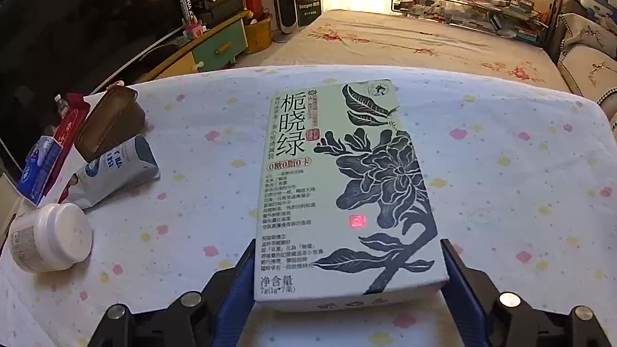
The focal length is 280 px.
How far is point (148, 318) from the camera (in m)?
0.063
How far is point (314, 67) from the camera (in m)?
0.205
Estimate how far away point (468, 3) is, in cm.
178.4
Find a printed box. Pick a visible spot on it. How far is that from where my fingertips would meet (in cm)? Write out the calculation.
Where the fingertips would meet: pixel (352, 250), depth ≈ 12.9 cm
Printed box: pixel (348, 233), depth ≈ 10.5 cm
Forward = object depth − fingertip depth = 10.5 − 12.9 = -2.4 cm
Right of the fingertips ≈ -0.2 cm
Down from the fingertips ≈ -1.3 cm
Straight-line distance = √(forward² + right² + down²) = √((-2.4)² + (-0.2)² + (-1.3)²) = 2.7 cm
